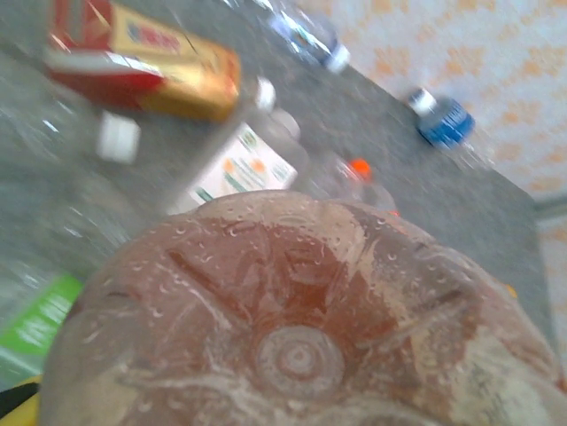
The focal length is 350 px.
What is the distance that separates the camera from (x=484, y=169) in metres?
0.626

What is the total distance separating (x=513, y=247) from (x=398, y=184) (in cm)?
29.4

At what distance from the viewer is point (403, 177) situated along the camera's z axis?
1.589ft

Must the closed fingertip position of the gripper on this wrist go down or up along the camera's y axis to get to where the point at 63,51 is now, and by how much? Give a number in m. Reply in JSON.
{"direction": "up", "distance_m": 0.139}

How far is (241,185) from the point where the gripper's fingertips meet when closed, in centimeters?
19.3

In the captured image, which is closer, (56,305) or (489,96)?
(56,305)

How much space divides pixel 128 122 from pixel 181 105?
0.053m

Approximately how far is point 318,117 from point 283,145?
0.437ft

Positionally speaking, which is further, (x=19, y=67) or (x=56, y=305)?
(x=19, y=67)

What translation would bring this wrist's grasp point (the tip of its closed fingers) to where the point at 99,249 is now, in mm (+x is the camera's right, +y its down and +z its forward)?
(-133, -8, 161)

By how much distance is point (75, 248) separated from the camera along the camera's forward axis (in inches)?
9.73

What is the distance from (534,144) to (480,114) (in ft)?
0.411

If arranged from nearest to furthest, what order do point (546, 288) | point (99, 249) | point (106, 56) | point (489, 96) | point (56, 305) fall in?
1. point (56, 305)
2. point (106, 56)
3. point (99, 249)
4. point (489, 96)
5. point (546, 288)

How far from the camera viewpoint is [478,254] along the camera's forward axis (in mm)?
533

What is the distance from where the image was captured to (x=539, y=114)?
1.711 feet

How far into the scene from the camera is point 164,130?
0.309 metres

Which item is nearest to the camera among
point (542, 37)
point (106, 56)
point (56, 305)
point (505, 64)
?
point (56, 305)

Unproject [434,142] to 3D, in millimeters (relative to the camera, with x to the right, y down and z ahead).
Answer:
(235, -108, 525)

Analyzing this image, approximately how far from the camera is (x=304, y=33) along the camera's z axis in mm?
413

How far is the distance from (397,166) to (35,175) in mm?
415

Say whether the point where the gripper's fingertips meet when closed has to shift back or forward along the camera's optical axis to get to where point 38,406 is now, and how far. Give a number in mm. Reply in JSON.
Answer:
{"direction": "back", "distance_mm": 34}

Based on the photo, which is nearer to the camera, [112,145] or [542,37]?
[112,145]

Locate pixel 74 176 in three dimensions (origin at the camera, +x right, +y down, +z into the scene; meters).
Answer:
(-0.154, -0.028, 0.260)

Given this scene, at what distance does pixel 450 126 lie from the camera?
0.495 m

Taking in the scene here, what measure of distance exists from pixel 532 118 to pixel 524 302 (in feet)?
0.966

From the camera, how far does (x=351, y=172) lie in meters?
0.341

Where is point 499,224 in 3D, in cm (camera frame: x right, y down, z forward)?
(38.1, 1.8, 59.9)
